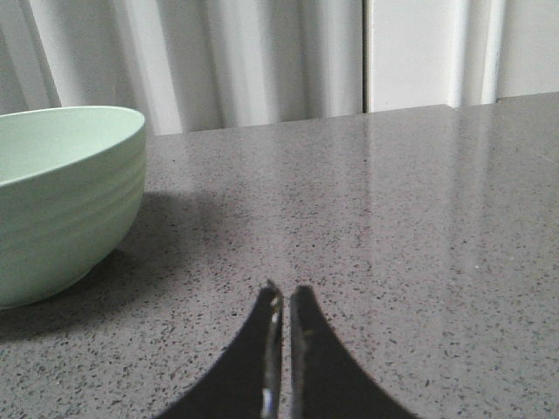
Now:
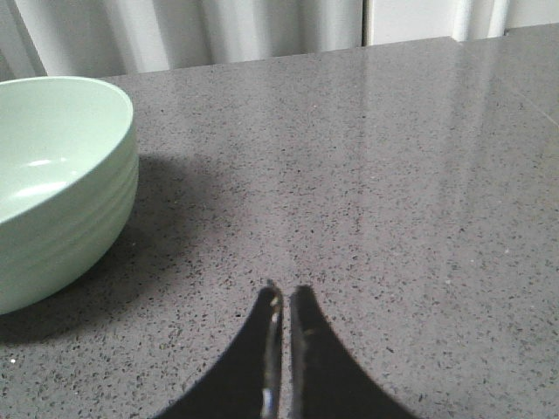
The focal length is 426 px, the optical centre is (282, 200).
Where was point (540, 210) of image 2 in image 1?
[543, 226]
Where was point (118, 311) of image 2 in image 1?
[111, 312]
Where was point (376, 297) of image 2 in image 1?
[378, 297]
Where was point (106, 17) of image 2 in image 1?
[130, 86]
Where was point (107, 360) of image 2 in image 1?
[95, 353]
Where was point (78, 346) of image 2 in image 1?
[66, 343]
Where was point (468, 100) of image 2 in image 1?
[465, 147]
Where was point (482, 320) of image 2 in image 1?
[490, 315]
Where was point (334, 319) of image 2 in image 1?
[334, 315]
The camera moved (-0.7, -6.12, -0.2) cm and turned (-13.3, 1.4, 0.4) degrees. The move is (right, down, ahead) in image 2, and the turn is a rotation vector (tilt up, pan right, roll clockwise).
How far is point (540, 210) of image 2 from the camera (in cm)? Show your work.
Same point in image 1: (543, 226)
Lens distortion: small
With the camera's turn undone = (543, 226) rotated by (13.3, -1.4, -0.4) degrees = (532, 125)
Parallax in y = 125 - 210 = -85 px
Pixels from centre = 125 - 200 = -75 px
Depth = (focal length · move down - pixels from centre · move ahead) / parallax = (426 · (-6.12) - (-75) · (-0.2)) / (-85) = (-2607.12 - 15) / (-85) = -2622.12 / (-85) = 30.8 cm
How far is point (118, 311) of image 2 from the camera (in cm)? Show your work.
Same point in image 1: (111, 312)
Lens distortion: small
With the camera's turn undone = (111, 312) rotated by (13.3, -1.4, -0.4) degrees = (105, 212)
Parallax in y = 212 - 311 = -99 px
Pixels from centre = 212 - 200 = 12 px
Depth = (focal length · move down - pixels from centre · move ahead) / parallax = (426 · (-6.12) - 12 · (-0.2)) / (-99) = (-2607.12 - (-2.4)) / (-99) = -2604.72 / (-99) = 26.3 cm
